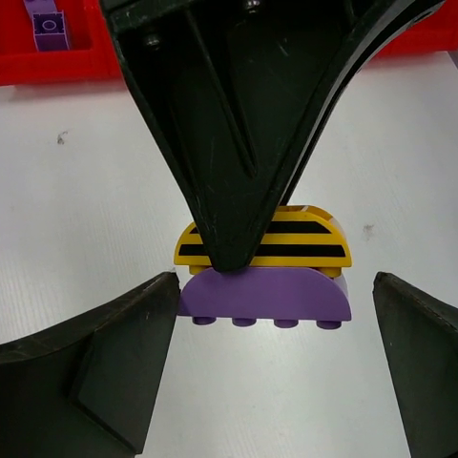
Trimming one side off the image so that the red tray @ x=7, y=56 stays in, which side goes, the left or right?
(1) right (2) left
(1)
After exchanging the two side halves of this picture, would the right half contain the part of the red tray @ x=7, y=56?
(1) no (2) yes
(2)
